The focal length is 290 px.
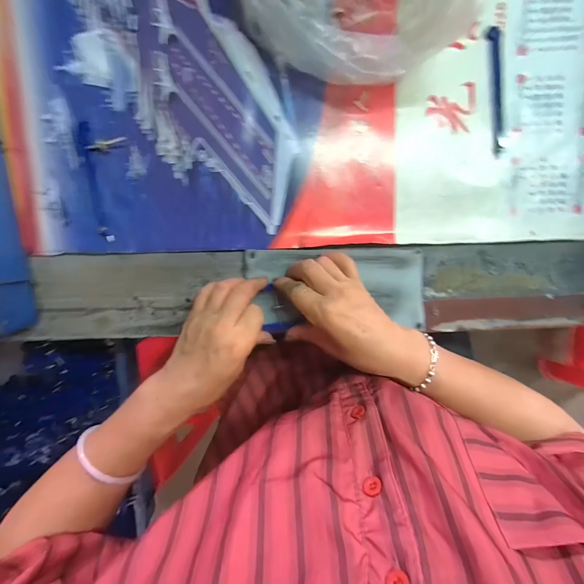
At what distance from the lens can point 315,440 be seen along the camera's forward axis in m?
0.224

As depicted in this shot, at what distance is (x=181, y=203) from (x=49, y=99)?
175 millimetres

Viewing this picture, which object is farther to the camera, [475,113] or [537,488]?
[475,113]

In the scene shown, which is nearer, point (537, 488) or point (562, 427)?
point (537, 488)

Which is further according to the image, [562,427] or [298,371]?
[298,371]

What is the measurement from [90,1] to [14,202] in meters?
0.226

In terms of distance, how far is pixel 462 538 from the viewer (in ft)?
0.518

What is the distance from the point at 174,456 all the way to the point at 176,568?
1.629 ft

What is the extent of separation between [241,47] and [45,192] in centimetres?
26.6

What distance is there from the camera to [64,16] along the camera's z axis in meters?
0.303

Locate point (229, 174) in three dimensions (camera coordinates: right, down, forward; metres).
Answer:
(-0.069, -0.130, 0.321)

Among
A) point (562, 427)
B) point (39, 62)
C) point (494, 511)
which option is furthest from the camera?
point (39, 62)

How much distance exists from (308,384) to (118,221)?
0.955 ft

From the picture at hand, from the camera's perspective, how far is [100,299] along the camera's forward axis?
0.339 meters

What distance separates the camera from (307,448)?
0.219 metres

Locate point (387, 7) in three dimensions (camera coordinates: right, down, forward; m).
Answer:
(0.097, -0.289, 0.294)

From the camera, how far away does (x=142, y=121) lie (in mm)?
316

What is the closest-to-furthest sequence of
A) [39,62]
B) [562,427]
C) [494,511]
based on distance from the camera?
[494,511] → [562,427] → [39,62]

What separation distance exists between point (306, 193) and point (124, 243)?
0.707 feet

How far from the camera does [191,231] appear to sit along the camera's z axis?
330 millimetres

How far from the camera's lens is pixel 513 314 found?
333 millimetres

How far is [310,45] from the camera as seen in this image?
0.268m

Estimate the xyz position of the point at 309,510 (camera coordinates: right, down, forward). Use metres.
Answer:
(0.011, 0.134, 0.178)
